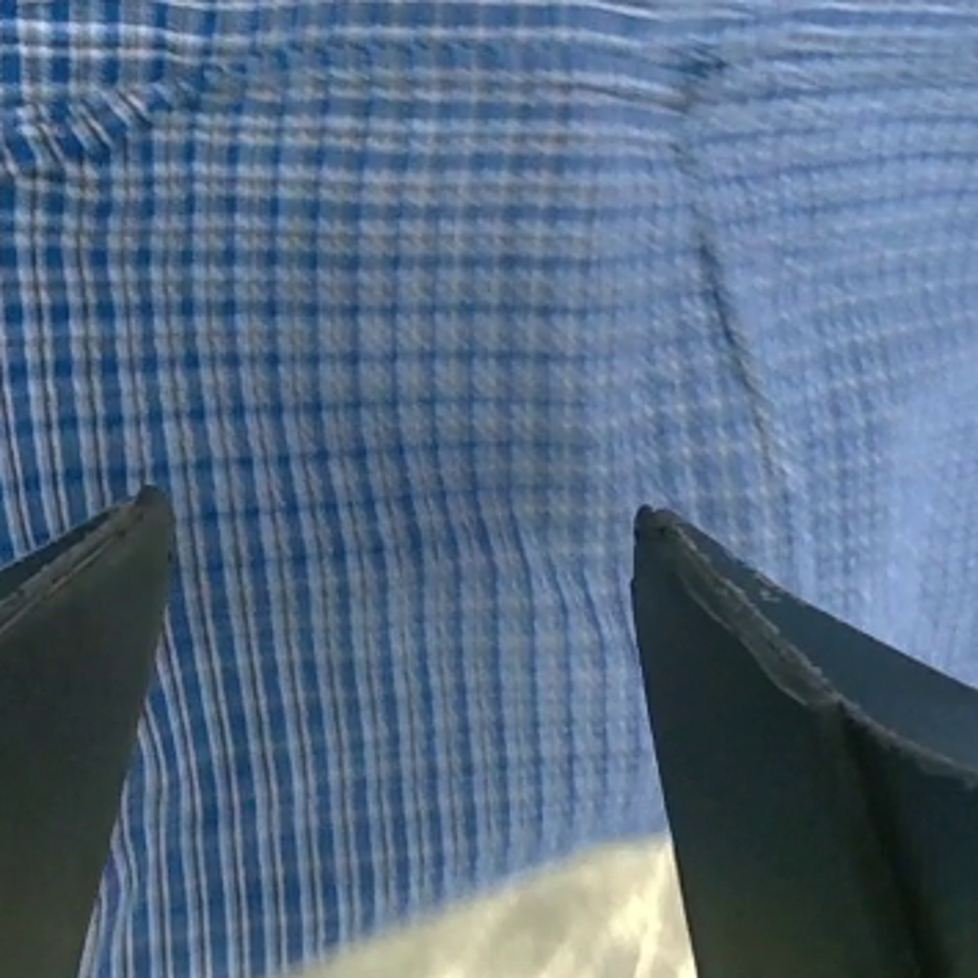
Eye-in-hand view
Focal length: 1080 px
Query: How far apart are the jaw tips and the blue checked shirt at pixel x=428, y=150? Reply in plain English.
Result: About 3.0 inches.
